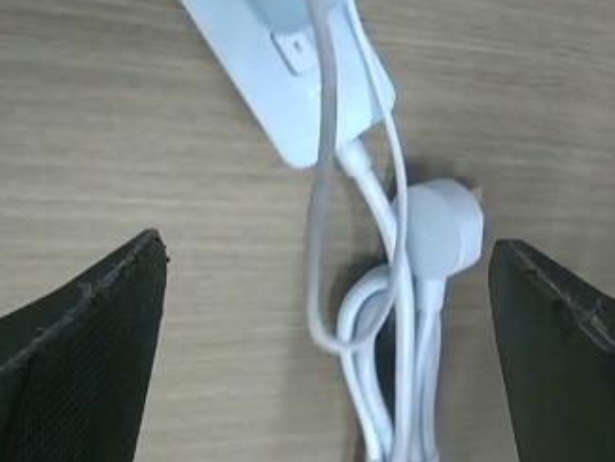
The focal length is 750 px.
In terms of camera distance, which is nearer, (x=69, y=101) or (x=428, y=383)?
(x=69, y=101)

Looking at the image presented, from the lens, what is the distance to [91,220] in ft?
0.852

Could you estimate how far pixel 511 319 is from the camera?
0.439ft

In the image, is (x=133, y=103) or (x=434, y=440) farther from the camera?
(x=434, y=440)

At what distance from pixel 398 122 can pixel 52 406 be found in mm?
206

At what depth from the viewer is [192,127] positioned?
0.257 metres

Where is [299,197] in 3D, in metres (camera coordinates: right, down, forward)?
(-0.003, -0.013, 0.279)

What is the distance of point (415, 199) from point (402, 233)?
1.4 centimetres

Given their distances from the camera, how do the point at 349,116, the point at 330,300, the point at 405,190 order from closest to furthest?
the point at 349,116 → the point at 405,190 → the point at 330,300

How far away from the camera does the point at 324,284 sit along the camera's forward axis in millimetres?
298

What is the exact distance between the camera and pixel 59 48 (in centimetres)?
23.4

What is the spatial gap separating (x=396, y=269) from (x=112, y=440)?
171mm

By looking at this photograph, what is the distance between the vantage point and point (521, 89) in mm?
288

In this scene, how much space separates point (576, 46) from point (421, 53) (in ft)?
0.225

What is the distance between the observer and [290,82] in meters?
0.231

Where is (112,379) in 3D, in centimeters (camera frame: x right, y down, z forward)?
(-3.0, 2.2, 11.8)

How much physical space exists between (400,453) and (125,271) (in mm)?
211

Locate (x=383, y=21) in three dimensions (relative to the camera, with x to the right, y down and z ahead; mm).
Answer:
(27, -75, 260)

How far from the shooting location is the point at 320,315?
0.301 m

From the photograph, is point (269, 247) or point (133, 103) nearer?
point (133, 103)

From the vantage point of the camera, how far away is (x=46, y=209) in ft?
0.833

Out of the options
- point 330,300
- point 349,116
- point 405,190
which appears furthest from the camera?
point 330,300
